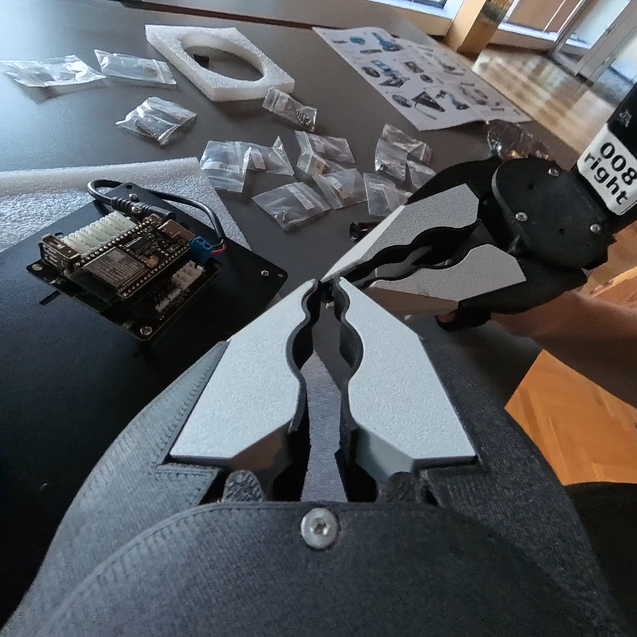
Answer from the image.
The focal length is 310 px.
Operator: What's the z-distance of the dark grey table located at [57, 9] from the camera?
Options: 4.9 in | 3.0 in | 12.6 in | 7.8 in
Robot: 12.6 in
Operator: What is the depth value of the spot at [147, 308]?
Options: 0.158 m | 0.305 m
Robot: 0.158 m
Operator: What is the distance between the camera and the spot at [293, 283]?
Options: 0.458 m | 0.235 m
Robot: 0.235 m
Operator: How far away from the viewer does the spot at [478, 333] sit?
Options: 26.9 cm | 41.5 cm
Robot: 26.9 cm
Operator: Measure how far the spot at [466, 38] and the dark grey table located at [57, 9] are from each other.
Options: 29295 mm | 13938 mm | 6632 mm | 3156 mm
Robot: 6632 mm
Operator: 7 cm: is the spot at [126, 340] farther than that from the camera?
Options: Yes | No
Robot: Yes
